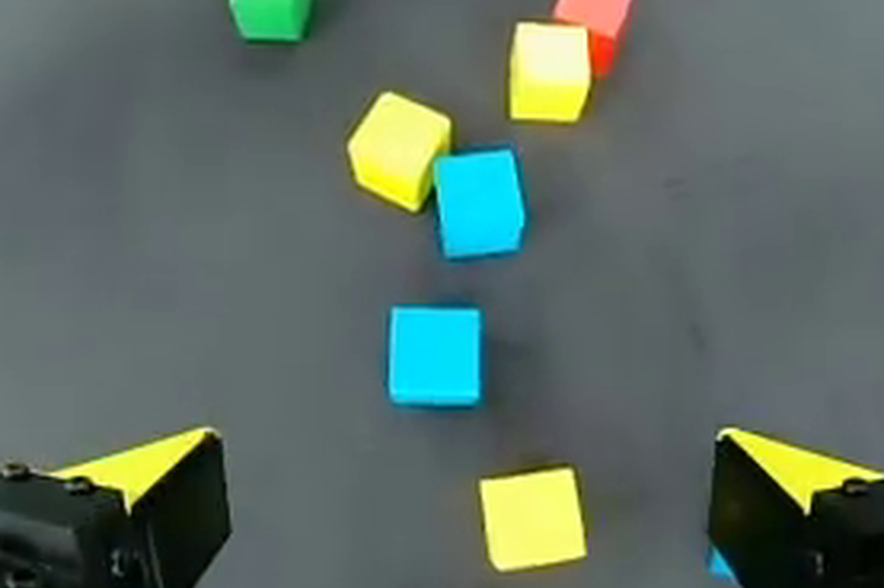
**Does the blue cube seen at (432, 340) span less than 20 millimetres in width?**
No

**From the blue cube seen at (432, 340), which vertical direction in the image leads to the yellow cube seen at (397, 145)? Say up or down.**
Up

